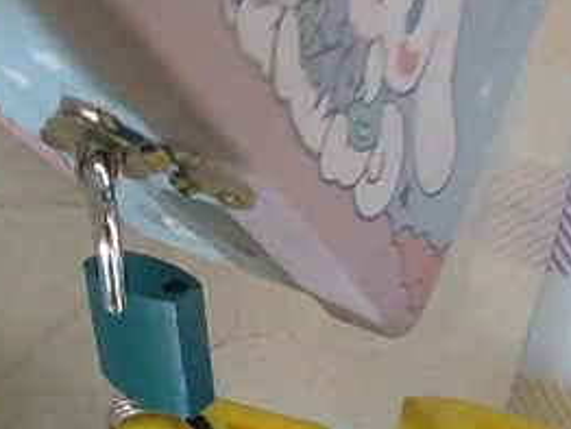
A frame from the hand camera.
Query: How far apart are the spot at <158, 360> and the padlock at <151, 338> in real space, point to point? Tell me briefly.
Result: Straight line: 0.4 centimetres.
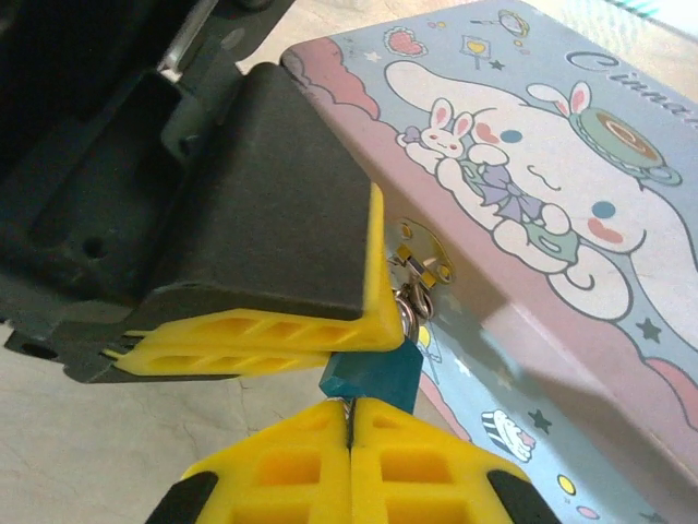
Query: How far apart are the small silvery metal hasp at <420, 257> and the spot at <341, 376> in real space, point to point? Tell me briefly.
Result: Straight line: 4.1 centimetres.
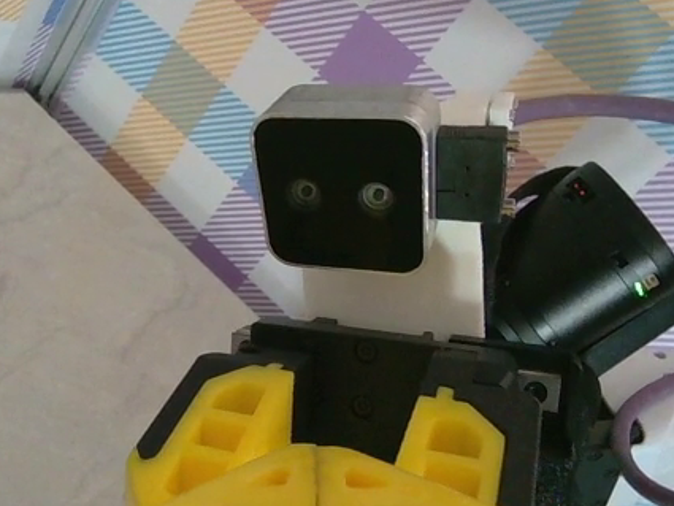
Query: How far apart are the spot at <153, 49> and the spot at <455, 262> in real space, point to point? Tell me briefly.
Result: Straight line: 72.8 centimetres.
